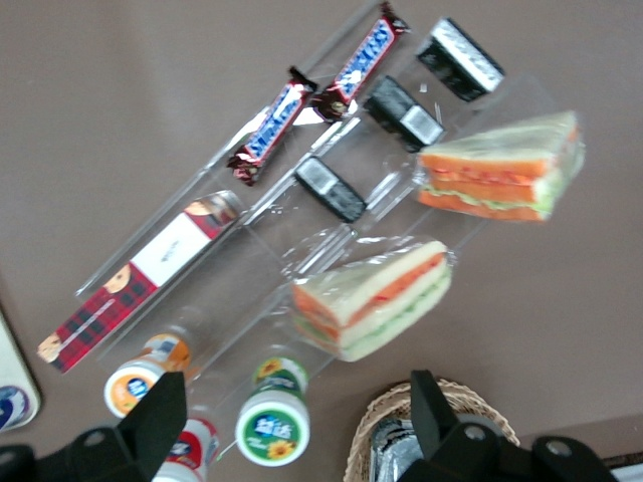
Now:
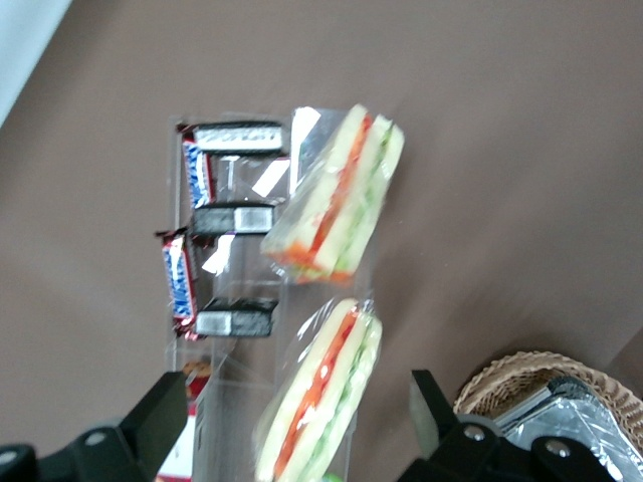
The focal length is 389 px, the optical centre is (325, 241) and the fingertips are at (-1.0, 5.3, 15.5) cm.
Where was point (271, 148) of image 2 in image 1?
[482, 85]
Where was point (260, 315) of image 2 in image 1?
[358, 201]
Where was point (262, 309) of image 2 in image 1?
[360, 198]
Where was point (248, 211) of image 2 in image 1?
[424, 115]
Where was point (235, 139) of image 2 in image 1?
[465, 53]
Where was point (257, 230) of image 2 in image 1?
[417, 136]
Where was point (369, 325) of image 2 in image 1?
[444, 275]
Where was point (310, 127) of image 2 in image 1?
[526, 97]
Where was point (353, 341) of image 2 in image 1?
[431, 276]
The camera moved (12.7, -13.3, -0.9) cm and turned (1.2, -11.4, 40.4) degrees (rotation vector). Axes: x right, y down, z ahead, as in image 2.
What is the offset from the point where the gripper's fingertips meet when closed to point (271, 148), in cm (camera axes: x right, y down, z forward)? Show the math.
Match in image 1: (482, 85)
Lens distortion: small
Corrected for the turn = (482, 85) rotated by (-1.2, 11.4, -40.4) degrees = (420, -12)
Disparity in y = -12 − 148 = -160 px
Pixels from centre = -12 − 241 = -253 px
Depth = (focal length × move down − pixels from centre × move ahead) / disparity = (389 × (-13.3) − (-253) × (-0.9)) / (-160) = (-5173.7 − 227.7) / (-160) = -5401.4 / (-160) = 33.8 cm
Right of the camera = (x − centre x) × depth / focal length = (271 − 325) × 33.8 / 389 = -4.7 cm
Down from the camera = (y − centre y) × depth / focal length = (148 − 241) × 33.8 / 389 = -8.1 cm
From the fingertips = (right, down, depth) − fingertips = (-4.7, -8.1, 33.8) − (-1.0, 5.3, 15.5) = (-3.7, -13.4, 18.3) cm
If I closed now, would that point be between the fingertips? no
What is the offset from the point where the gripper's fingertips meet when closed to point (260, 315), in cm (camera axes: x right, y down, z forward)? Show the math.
Match in image 1: (358, 201)
Lens distortion: small
Corrected for the turn = (358, 201) rotated by (-1.2, 11.4, -40.4) degrees = (399, 169)
Disparity in y = 169 − 315 = -146 px
Pixels from centre = 169 − 241 = -72 px
Depth = (focal length × move down − pixels from centre × move ahead) / disparity = (389 × (-13.3) − (-72) × (-0.9)) / (-146) = (-5173.7 − 64.8) / (-146) = -5238.5 / (-146) = 35.9 cm
Right of the camera = (x − centre x) × depth / focal length = (260 − 325) × 35.9 / 389 = -6.0 cm
Down from the camera = (y − centre y) × depth / focal length = (315 − 241) × 35.9 / 389 = 6.8 cm
From the fingertips = (right, down, depth) − fingertips = (-6.0, 6.8, 35.9) − (-1.0, 5.3, 15.5) = (-5.0, 1.5, 20.4) cm
If I closed now, would that point be between the fingertips? no
